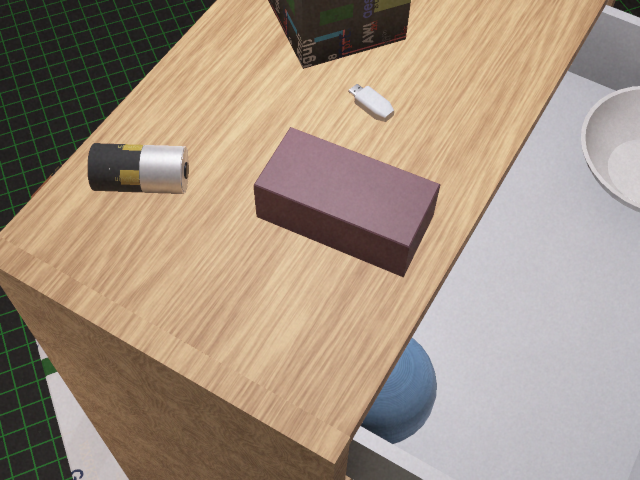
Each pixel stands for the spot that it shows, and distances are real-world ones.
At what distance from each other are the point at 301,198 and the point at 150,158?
86mm

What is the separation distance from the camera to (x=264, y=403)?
0.402 m

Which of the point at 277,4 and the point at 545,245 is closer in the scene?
the point at 277,4

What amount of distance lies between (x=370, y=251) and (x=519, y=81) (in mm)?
160

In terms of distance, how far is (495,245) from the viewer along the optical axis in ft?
1.844

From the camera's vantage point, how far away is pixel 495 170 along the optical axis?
0.476 meters

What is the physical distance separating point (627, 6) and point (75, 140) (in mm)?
1505

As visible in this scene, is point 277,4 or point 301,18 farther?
point 277,4

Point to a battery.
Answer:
(138, 168)

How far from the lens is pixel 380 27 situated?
0.510m

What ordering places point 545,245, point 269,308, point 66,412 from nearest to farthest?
point 269,308, point 545,245, point 66,412

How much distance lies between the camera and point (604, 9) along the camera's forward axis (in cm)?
58.9

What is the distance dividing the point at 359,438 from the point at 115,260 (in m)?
0.157

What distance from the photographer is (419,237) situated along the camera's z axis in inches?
17.18

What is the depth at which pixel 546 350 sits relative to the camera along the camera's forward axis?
52.3cm

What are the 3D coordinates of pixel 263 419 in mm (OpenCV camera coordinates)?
(-27, 85, 398)

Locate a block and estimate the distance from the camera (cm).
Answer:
(346, 200), 42.7 cm

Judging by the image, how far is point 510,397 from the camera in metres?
0.506

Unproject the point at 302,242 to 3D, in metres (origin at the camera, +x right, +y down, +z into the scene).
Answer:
(-0.009, 0.001, 0.450)
